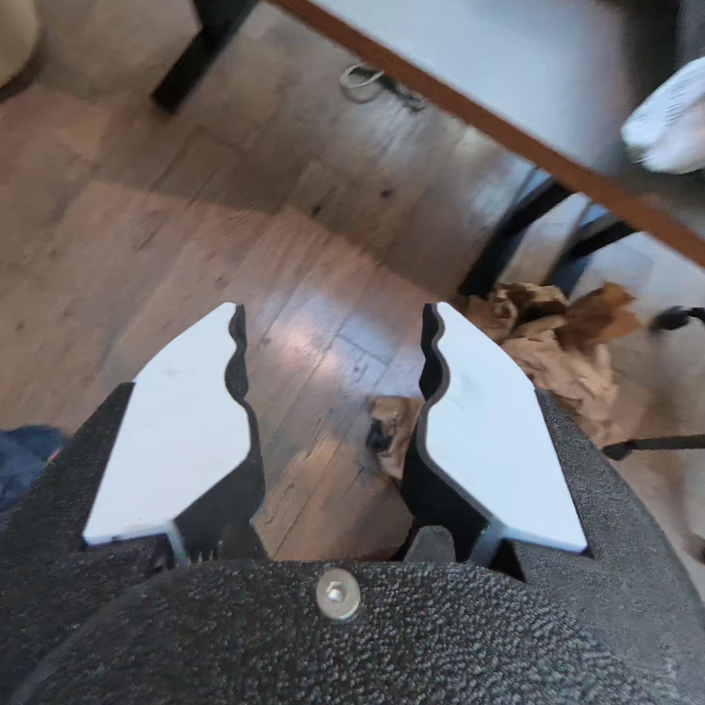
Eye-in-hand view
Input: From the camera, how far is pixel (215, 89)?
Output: That's 41.0 inches.
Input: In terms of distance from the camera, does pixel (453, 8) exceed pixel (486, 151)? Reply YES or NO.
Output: NO
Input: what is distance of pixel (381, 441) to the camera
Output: Pixel (381, 441) sits about 37.8 inches away.
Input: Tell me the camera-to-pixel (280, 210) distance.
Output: Depth: 40.9 inches.
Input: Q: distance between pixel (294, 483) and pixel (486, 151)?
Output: They're about 42.7 inches apart.
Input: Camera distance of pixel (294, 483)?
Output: Maybe 39.8 inches.
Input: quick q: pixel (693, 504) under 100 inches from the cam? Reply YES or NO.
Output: YES
